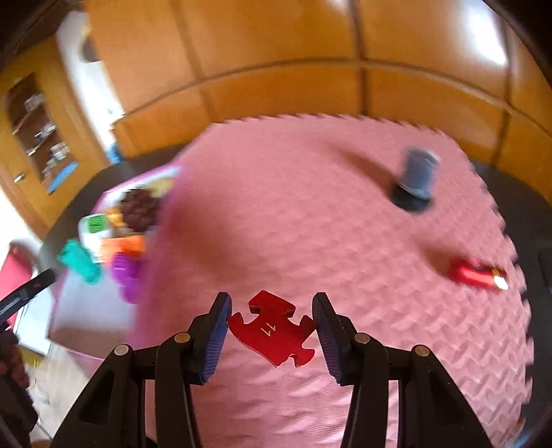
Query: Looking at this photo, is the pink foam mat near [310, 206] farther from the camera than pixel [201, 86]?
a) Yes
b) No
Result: b)
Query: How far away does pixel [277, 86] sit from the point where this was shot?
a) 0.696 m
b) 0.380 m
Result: b)
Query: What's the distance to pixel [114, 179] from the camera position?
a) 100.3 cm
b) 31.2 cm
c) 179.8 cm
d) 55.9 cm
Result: d)
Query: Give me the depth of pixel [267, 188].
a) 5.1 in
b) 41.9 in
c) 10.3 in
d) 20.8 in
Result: c)
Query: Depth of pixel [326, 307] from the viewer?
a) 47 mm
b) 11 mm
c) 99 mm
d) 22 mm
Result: c)
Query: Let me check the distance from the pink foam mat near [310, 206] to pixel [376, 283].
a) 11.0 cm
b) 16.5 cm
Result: a)
